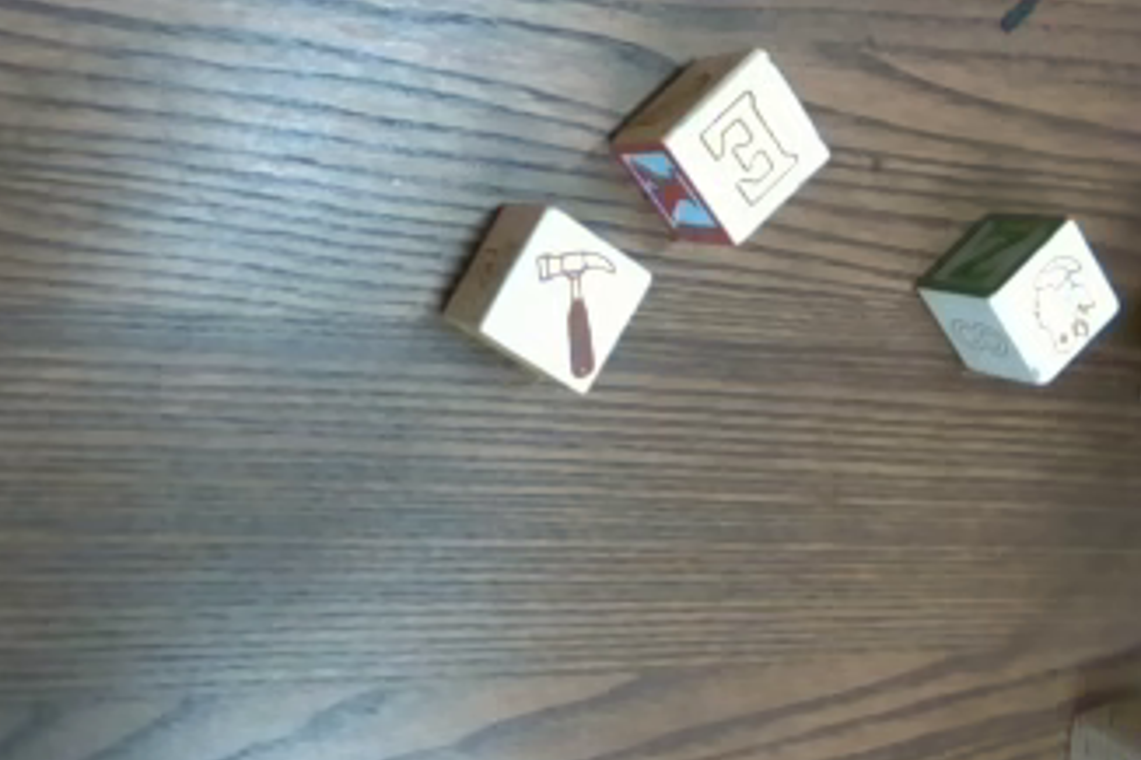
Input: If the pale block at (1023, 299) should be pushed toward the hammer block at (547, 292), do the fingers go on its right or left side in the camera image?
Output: Right.
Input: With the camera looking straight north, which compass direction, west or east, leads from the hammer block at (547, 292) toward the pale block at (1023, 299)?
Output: East.
